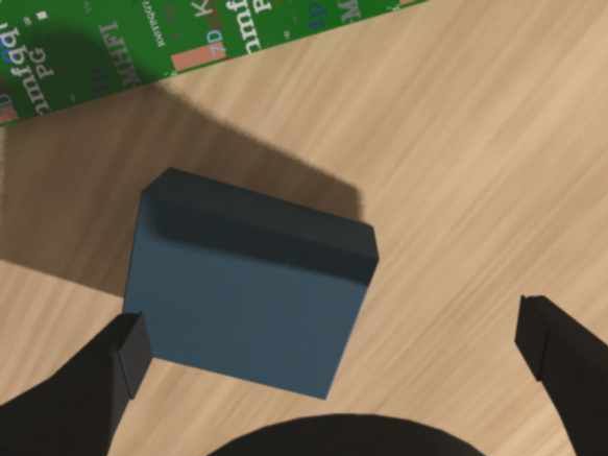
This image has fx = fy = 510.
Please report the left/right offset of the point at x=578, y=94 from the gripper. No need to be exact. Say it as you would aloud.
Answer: right three inches
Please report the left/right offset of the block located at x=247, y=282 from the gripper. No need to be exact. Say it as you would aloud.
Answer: left one inch
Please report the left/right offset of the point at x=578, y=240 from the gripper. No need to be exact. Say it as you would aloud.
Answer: right three inches
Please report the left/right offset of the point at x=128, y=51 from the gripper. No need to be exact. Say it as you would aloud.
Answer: left two inches
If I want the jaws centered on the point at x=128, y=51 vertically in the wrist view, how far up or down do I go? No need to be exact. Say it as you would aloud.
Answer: up three inches
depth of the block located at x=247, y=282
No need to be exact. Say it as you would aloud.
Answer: six inches
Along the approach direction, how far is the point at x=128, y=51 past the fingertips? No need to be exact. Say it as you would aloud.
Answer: one inch
